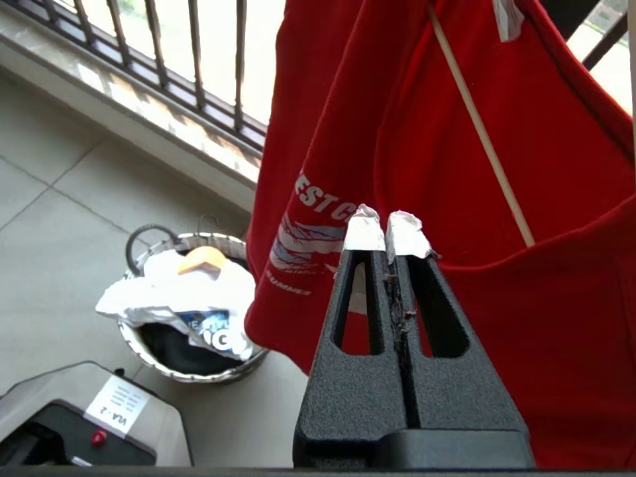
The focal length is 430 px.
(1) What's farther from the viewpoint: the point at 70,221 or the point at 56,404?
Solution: point at 70,221
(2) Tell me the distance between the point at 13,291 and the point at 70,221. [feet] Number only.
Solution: 0.9
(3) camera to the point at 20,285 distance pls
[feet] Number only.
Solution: 4.5
